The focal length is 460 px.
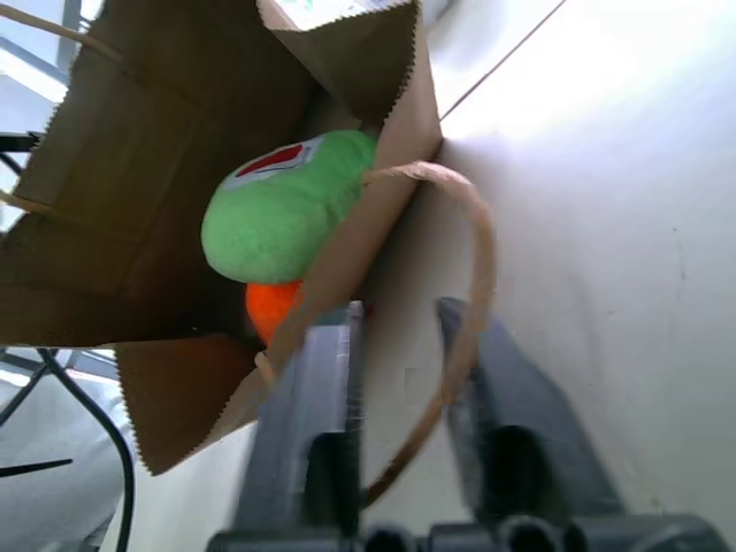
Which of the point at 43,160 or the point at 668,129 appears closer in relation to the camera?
the point at 668,129

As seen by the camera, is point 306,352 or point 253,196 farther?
point 253,196

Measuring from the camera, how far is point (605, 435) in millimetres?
120

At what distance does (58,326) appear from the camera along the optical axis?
9.79 inches

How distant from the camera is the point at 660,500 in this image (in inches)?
4.14

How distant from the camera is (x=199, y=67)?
0.810 ft

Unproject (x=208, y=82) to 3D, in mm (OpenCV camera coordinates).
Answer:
(-86, -110, 254)

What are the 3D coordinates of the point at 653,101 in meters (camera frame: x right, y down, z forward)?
(0.097, -0.058, 0.150)

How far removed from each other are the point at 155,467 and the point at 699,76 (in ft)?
0.805

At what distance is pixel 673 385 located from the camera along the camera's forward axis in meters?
0.112

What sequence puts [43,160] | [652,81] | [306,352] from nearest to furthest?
[306,352], [652,81], [43,160]

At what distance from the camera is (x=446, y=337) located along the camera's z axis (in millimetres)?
78

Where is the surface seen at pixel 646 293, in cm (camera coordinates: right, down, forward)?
(7.9, 0.5, 12.5)

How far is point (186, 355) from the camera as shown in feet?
0.804

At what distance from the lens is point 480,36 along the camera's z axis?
262 mm

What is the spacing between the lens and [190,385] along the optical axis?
23.0 centimetres

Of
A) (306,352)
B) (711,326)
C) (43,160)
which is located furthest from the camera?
(43,160)

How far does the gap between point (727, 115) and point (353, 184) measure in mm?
127

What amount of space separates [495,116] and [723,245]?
0.410 ft

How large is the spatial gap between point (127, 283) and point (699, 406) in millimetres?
279

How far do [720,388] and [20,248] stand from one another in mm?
289

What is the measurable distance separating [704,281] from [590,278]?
3.0 cm

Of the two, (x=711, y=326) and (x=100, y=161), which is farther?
(x=100, y=161)
